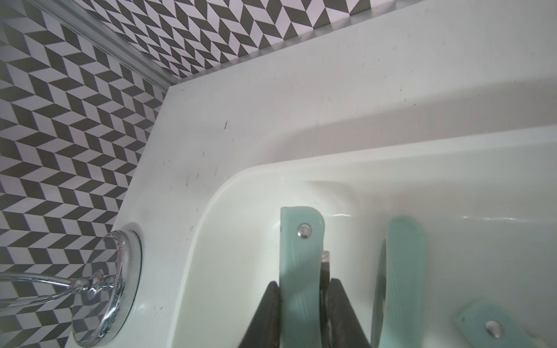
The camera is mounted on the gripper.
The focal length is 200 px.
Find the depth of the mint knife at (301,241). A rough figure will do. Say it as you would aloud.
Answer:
Four inches.
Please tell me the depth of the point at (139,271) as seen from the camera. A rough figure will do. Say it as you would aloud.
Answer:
Ten inches.
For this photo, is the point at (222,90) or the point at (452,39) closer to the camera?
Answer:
The point at (452,39).
